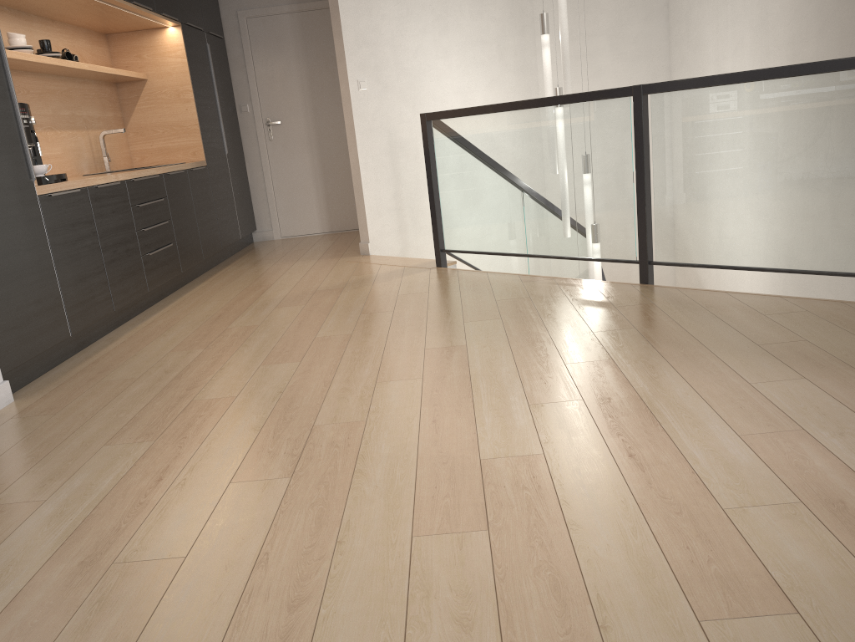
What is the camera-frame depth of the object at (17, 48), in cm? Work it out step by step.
Edge pixels: (4, 47), (33, 47)
Physical span across the view ≈ 16.2 cm
Apparent span = 33 − 4 = 29 px
Focal length ≈ 740 px
Depth = focal length × physical span / apparent span = 740 × 16.2 / 29 = 413.4 cm
